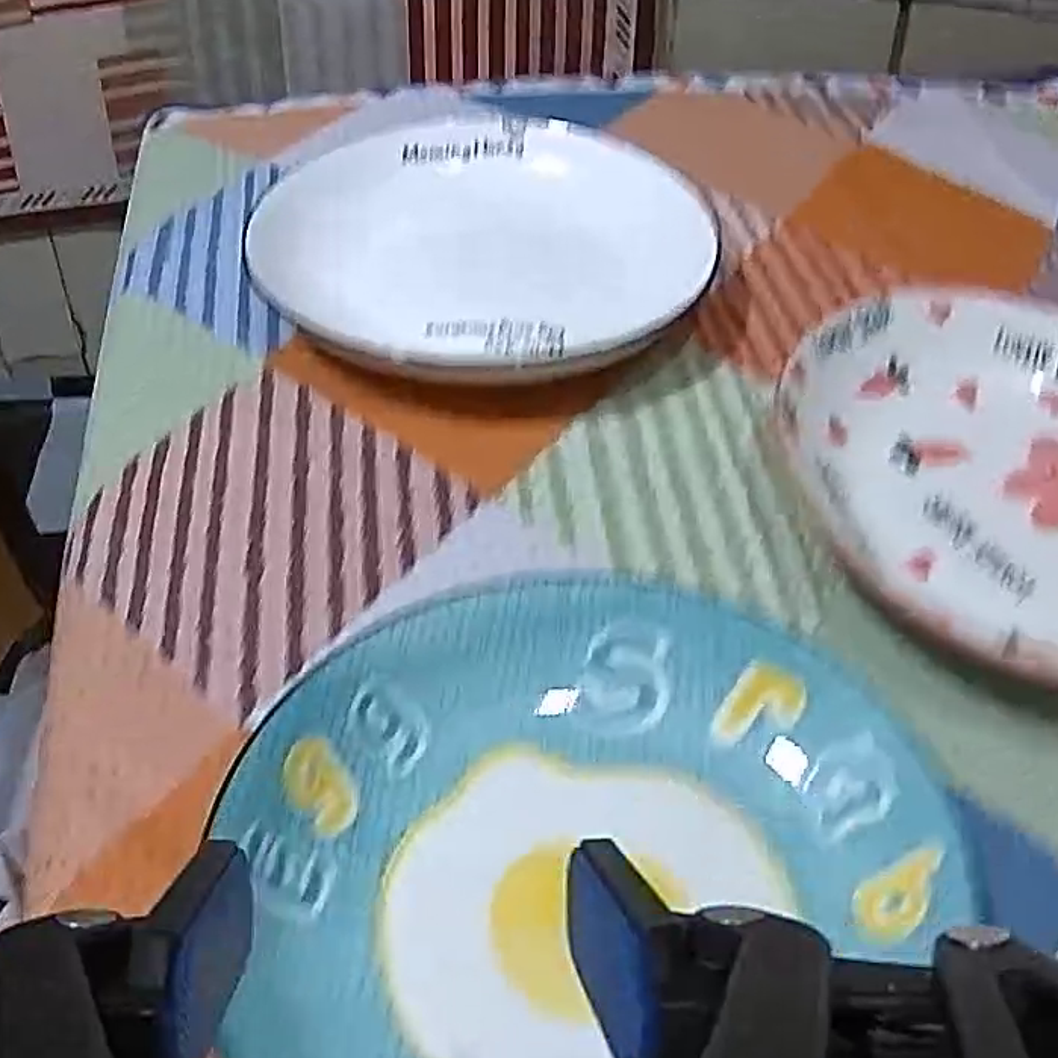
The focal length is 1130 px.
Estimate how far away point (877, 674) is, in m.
0.341
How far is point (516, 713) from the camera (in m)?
0.327
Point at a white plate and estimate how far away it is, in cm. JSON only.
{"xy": [471, 250], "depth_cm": 49.5}
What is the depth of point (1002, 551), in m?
0.361
